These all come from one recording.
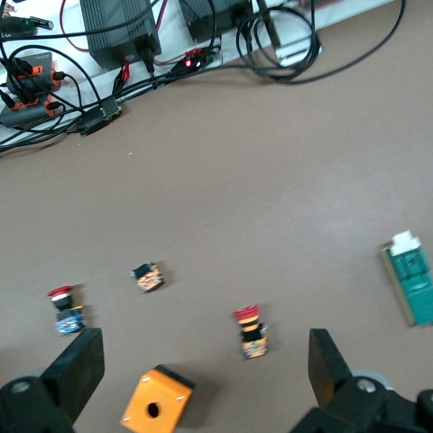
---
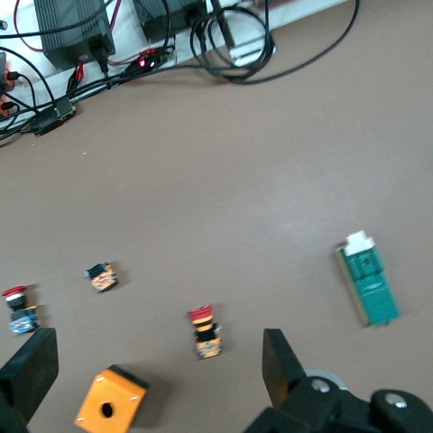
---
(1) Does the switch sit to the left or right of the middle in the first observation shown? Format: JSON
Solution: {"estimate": "right"}
